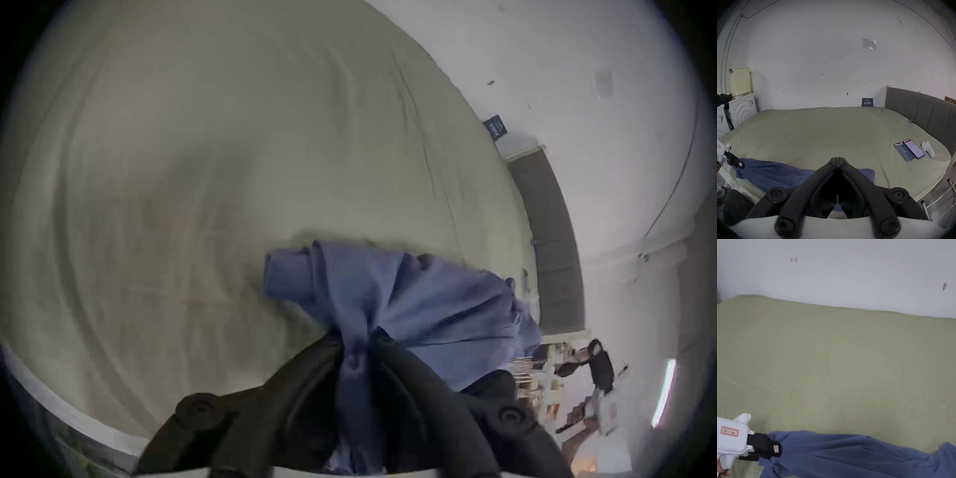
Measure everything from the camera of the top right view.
(1) Looking at this photo, what's the depth of pixel <805, 87>? Answer in m. Reply in plain English.
Solution: It's about 1.173 metres away.
(2) Which is nearer to the camera, would you say: pixel <893, 114> or pixel <882, 97>? Reply in plain English.
Solution: Pixel <893, 114> sits closer.
(3) Tell me the distance from the camera to pixel <788, 91>. Answer in m. Reply in plain English.
Solution: 1.177 metres or so.
(4) Where along the depth axis is pixel <801, 89>, counting from the camera? Answer in m. Reply in plain English.
Solution: Depth: 1.182 metres.
(5) Pixel <869, 109> — depth? Answer in m. Reply in plain English.
Solution: Approximately 1.084 metres.
(6) What is the distance between the camera and pixel <806, 80>? Answer in m. Reply in plain English.
Solution: The depth is 1.137 metres.
(7) Any idea how far pixel <806, 80> is from pixel <788, 91>? Answer in m. Reply in plain English.
Solution: Straight line: 0.329 metres.
